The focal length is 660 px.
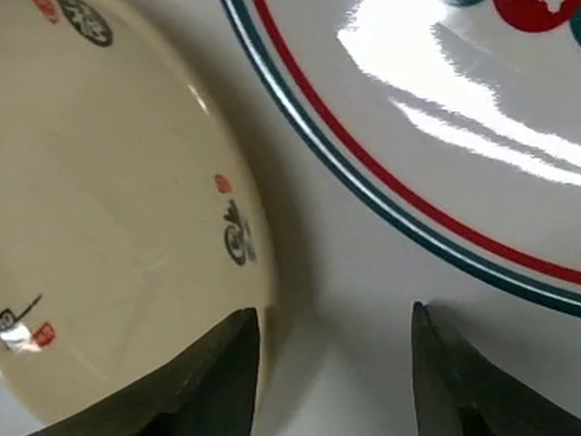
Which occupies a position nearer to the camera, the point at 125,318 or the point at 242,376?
the point at 242,376

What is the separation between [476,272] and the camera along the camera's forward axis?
12.8 cm

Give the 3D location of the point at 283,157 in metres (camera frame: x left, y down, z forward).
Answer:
(0.001, -0.015, 0.163)

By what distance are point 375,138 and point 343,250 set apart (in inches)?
1.46

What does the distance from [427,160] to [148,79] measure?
0.273 feet

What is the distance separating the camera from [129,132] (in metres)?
0.194

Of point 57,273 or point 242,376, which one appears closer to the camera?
point 242,376

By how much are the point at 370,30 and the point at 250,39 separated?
0.083 feet

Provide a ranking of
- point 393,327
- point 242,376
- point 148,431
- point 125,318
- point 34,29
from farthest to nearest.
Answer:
point 125,318 > point 34,29 > point 393,327 > point 242,376 > point 148,431

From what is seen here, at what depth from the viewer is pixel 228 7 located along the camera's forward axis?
0.139 meters

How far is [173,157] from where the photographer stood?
18.6 cm

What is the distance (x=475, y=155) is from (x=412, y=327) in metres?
0.048

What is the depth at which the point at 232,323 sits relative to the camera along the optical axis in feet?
0.430

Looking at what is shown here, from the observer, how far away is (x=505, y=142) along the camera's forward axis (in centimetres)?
12.1

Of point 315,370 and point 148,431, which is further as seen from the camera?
point 315,370

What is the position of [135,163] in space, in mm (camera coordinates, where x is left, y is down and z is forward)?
(44, -16, 196)

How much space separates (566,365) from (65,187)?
16.0 cm

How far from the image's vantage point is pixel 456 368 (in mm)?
100

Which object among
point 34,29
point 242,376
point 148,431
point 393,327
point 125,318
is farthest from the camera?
point 125,318

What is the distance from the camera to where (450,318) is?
0.148m

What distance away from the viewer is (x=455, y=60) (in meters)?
0.124

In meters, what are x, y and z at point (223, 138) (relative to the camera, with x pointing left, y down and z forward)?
(0.015, -0.018, 0.156)

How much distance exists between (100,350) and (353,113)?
0.138m
